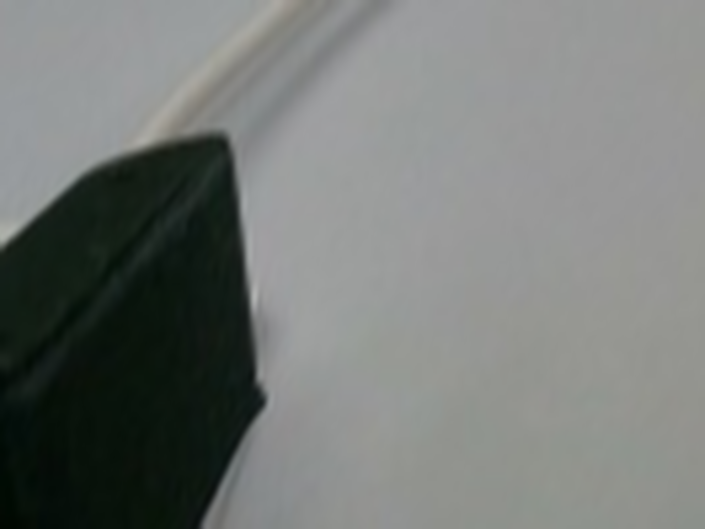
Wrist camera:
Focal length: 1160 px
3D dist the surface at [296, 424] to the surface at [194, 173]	11.1 cm
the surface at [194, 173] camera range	10.2 cm
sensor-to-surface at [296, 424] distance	20.7 cm
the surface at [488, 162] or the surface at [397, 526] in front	the surface at [397, 526]
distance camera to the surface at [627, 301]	21.5 cm
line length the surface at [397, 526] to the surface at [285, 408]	3.3 cm
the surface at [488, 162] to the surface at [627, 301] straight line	5.1 cm
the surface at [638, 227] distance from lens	22.9 cm
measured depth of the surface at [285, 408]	21.0 cm
